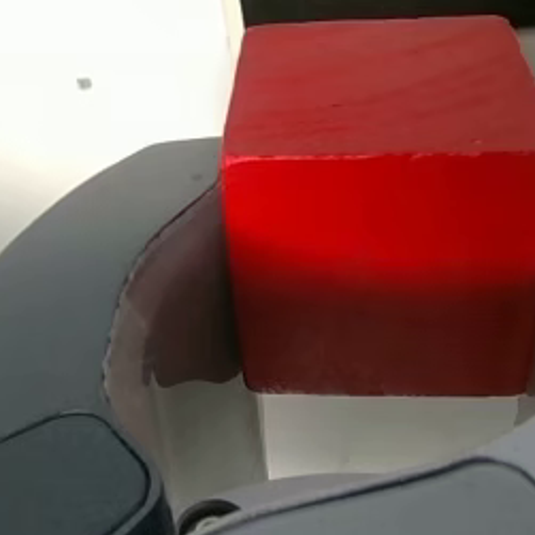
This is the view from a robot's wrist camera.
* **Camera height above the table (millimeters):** 228
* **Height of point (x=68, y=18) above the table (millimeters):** 0
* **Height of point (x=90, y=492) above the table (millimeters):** 185
